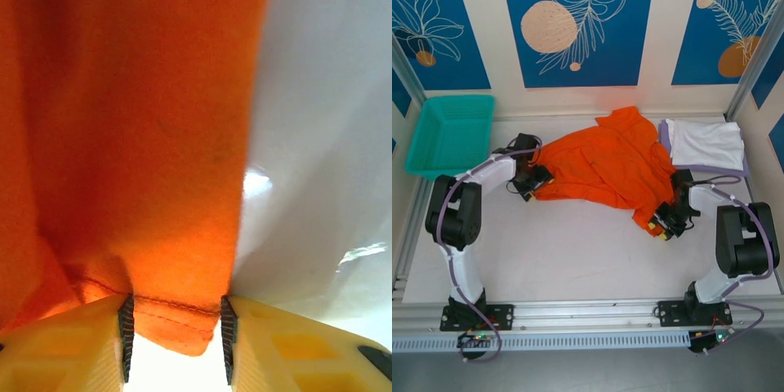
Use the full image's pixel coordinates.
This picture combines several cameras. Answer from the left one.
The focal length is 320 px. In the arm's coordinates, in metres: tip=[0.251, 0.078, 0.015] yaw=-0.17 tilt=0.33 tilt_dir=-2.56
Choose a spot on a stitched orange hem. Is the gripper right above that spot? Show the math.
Stitched orange hem: at (175, 314)
Where the gripper would land: (181, 301)
Error right in the picture ≈ -0.002 m
Error up in the picture ≈ -0.006 m
Picture right, in the arm's axes = (cos(yaw), sin(yaw)) = (cos(-0.17), sin(-0.17)) = (0.986, -0.169)
Picture up, in the arm's axes = (-sin(yaw), cos(yaw)) = (0.169, 0.986)
Move = error right · picture right + error up · picture up = -0.002 · (0.986, -0.169) + (-0.006) · (0.169, 0.986) = (-0.003, -0.006) m
Goal = tip + move = (0.251, 0.078) + (-0.003, -0.006) = (0.248, 0.072) m
Length of the move = √((-0.003)² + (-0.006)²) = 0.007 m
Lined up (within 0.02 m)? 0.007 < 0.02, so yes
